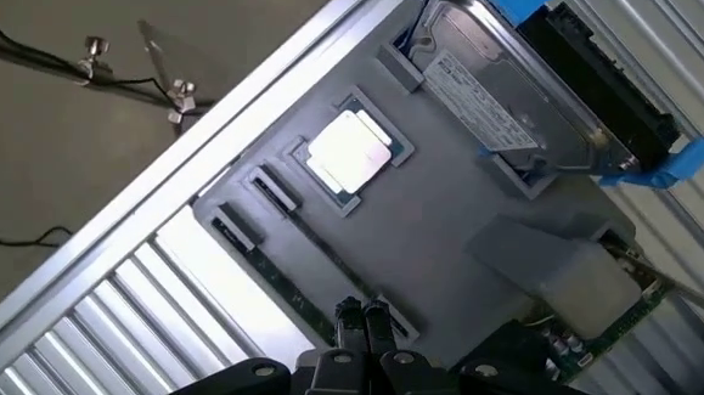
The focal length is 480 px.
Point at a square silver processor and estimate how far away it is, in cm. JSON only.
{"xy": [350, 151], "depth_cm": 29.8}
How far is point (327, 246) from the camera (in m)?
0.312
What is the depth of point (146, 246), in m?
0.327
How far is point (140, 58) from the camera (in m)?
1.189
